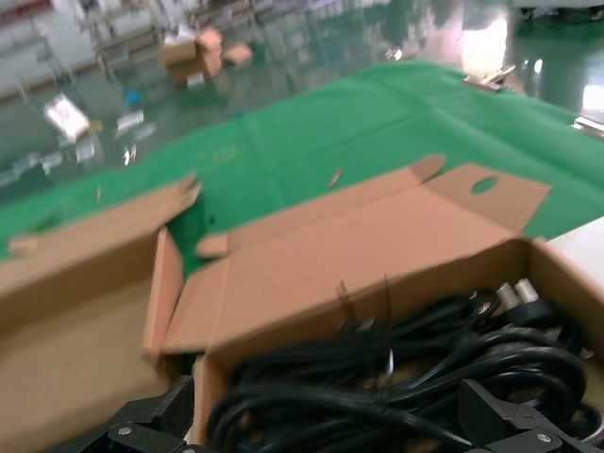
From this vantage point, how far off is the empty box seen at column 66, row 311? [centimetres] 42.7
Can you tell how far the spot at column 487, row 253 is from the camera? [centimetres] 25.6
depth of the spot at column 419, row 405
[centimetres] 19.4
